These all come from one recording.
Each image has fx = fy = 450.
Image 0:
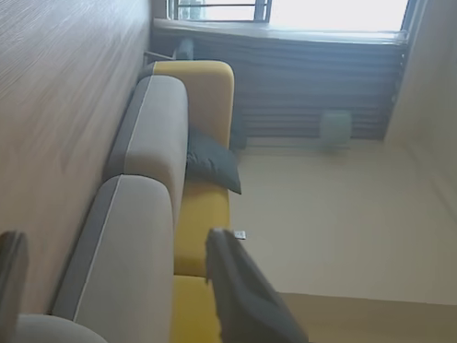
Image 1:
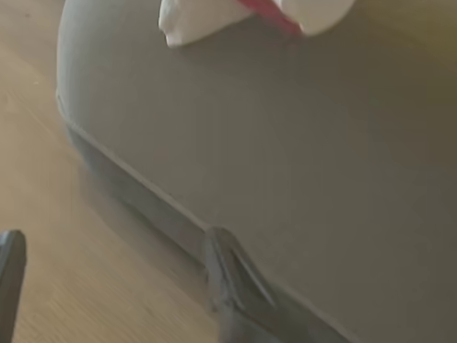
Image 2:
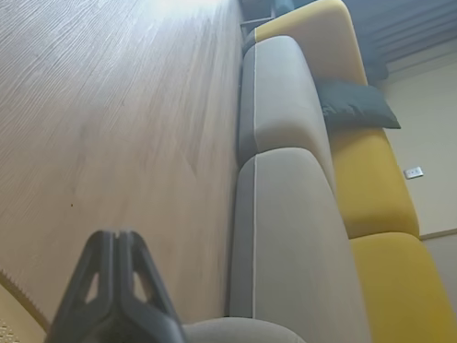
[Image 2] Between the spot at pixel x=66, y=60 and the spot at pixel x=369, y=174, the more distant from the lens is the spot at pixel x=369, y=174.
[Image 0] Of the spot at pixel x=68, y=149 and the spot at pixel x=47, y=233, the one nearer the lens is the spot at pixel x=47, y=233.
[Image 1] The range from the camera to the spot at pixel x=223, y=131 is 0.4m.
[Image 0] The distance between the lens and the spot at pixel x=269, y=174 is 3.8m.
